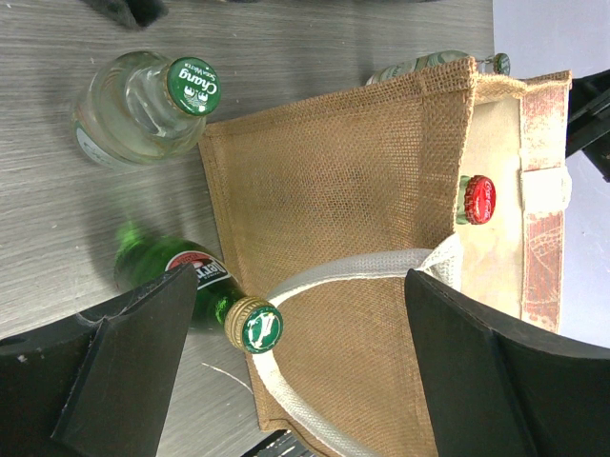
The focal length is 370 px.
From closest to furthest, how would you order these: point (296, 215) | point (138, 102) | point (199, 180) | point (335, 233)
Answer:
1. point (138, 102)
2. point (335, 233)
3. point (296, 215)
4. point (199, 180)

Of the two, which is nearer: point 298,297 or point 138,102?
point 138,102

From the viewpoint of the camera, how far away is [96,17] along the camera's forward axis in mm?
288

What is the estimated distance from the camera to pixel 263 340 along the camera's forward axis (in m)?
0.187

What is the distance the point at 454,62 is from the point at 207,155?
247 millimetres

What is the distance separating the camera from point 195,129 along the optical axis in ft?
0.668

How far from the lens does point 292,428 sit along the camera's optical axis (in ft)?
1.363

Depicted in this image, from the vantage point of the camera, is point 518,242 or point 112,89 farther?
point 518,242

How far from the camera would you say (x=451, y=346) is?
0.103 m

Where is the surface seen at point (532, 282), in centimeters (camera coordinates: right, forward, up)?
(20.2, 32.9, -4.6)

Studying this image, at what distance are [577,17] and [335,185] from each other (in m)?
0.691

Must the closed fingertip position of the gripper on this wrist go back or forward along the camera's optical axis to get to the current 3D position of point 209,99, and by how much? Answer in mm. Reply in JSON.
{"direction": "forward", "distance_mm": 28}

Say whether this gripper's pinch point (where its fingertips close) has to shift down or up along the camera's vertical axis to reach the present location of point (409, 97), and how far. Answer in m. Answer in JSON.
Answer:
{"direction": "up", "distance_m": 0.084}

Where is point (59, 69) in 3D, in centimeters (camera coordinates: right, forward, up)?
(-18.3, 27.6, 12.0)

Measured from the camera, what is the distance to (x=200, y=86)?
174mm

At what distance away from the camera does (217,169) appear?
36.0 centimetres

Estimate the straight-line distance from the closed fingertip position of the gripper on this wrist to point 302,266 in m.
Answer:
0.148

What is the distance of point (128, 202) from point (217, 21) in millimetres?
191

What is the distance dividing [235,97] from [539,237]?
30.6cm

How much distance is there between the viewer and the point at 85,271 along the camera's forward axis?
11.74 inches

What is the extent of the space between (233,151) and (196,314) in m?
0.170

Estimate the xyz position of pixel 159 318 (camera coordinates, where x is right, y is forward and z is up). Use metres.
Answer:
(-0.044, 0.112, -0.027)

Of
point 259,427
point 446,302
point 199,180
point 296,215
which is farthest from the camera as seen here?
point 259,427

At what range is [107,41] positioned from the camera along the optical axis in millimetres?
294

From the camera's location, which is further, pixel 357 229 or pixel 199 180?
pixel 199 180

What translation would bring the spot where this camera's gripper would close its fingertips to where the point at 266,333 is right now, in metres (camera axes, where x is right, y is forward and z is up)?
(-0.017, 0.038, -0.035)

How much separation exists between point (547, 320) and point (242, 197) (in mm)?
295
